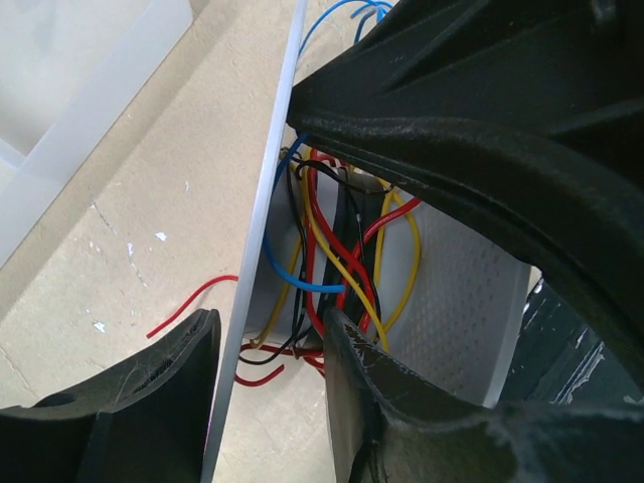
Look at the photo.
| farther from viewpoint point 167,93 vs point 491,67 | Point 167,93 |
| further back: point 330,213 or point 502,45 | Point 330,213 |
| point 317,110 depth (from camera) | 11.3 cm |
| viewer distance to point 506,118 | 7.8 cm |
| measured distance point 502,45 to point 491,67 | 0.6 cm |
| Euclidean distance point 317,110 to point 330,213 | 5.0 cm |
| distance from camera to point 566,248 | 6.6 cm |
